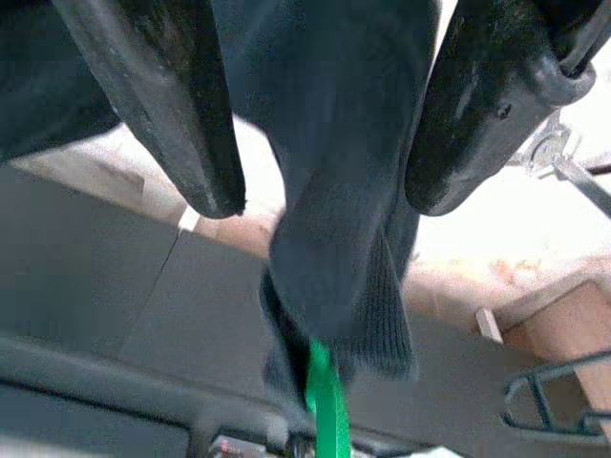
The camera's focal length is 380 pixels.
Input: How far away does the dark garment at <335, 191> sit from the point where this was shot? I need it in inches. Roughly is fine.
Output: 4 in
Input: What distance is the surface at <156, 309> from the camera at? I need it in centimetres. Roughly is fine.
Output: 66 cm
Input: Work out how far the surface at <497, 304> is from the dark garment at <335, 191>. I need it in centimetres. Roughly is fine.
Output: 127 cm
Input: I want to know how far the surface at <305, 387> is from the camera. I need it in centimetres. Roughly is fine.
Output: 10 cm
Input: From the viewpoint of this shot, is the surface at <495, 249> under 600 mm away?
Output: no
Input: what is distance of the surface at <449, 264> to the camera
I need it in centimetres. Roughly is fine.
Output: 110 cm
